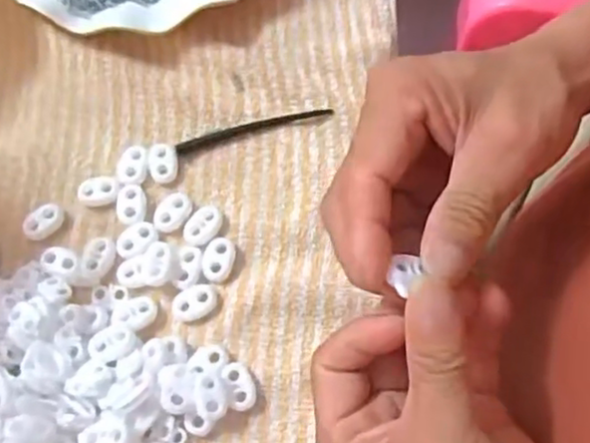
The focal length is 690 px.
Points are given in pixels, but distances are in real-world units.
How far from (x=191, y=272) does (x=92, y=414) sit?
81 millimetres

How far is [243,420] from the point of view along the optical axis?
0.317 metres

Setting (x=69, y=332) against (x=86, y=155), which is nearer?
(x=69, y=332)

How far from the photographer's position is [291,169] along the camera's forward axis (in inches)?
14.33

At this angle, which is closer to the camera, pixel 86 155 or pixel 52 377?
pixel 52 377

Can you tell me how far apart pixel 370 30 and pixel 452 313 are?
20.9 centimetres

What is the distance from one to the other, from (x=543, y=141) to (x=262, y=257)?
0.148 metres

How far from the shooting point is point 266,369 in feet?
1.069

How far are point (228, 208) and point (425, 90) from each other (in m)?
0.136

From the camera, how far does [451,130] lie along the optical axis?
0.861ft

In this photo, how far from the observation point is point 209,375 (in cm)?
31.8

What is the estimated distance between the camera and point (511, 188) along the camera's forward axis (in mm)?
255

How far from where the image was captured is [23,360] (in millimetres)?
320

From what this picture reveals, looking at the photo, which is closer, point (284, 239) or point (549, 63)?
point (549, 63)

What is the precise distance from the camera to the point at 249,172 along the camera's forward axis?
1.201 ft

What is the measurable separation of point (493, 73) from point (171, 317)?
186 mm

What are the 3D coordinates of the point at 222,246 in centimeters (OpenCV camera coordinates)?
(-3.7, 1.3, 34.6)

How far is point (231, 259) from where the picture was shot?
0.339 meters

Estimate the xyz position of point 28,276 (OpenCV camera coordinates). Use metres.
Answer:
(-0.135, 0.028, 0.345)

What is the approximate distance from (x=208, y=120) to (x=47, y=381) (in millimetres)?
159

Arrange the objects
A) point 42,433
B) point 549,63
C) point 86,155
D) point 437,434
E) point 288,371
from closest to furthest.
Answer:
point 437,434, point 549,63, point 42,433, point 288,371, point 86,155

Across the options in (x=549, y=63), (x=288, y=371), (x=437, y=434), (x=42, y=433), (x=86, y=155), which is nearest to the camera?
(x=437, y=434)

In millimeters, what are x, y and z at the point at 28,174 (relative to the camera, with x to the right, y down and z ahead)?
(-144, -25, 367)
